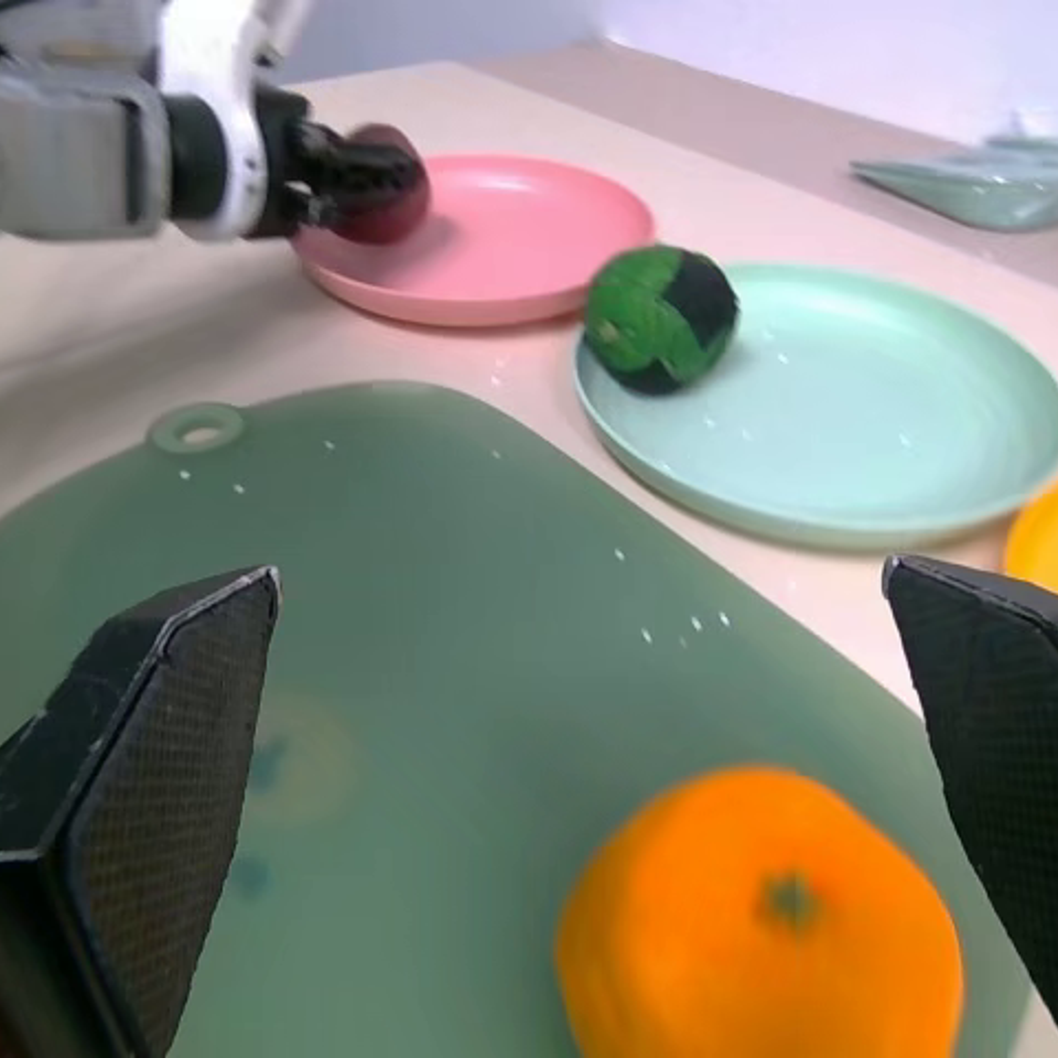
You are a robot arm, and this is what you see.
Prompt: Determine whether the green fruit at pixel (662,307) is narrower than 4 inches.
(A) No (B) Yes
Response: (B)

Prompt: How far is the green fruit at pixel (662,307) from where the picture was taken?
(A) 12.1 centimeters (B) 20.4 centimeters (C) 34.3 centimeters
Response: (C)

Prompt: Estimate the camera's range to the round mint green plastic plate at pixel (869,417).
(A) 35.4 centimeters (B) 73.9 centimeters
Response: (A)

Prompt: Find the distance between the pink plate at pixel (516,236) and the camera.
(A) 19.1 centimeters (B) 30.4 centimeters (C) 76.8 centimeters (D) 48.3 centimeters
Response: (D)

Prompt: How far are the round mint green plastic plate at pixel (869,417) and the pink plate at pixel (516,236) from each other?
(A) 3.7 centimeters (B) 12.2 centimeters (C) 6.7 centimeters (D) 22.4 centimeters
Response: (D)

